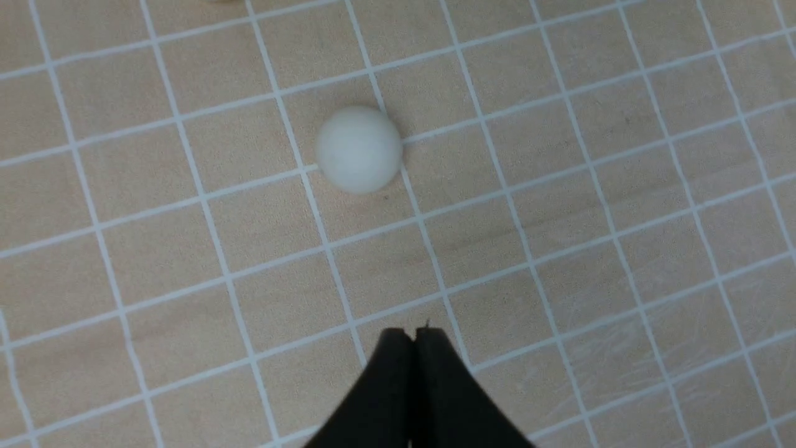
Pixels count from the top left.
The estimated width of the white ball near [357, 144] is 39mm.
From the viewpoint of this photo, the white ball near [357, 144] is 244mm away.
